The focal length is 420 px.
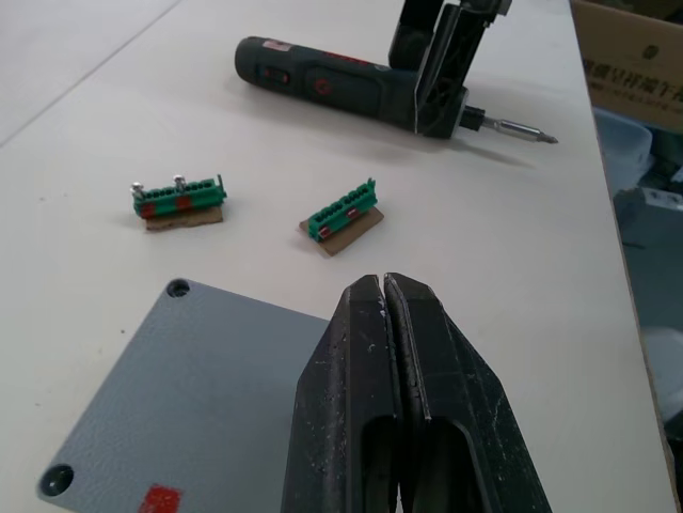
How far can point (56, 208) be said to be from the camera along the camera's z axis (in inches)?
9.23

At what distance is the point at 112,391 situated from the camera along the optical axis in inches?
4.76

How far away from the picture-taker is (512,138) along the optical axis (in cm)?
31.3

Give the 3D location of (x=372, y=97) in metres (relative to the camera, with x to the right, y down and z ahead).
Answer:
(0.021, -0.107, 0.287)

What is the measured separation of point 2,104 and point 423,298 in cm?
35.1

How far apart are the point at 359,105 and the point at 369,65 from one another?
0.087 feet

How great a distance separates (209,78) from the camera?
33.0cm

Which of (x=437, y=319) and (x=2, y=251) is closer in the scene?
(x=437, y=319)

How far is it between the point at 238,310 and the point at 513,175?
22.2 centimetres

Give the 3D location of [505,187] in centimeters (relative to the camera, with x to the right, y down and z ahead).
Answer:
(10.7, -4.5, 27.7)

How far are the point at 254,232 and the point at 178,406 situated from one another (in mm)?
128

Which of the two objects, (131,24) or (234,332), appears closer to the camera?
(234,332)

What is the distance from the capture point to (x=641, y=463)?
176mm

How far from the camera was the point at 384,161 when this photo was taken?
0.929ft

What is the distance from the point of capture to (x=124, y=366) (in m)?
0.126

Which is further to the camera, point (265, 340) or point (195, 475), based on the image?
point (265, 340)

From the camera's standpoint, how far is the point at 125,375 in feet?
0.407

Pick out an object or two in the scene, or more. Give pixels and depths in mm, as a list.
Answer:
- lid [171,406]: 120 mm
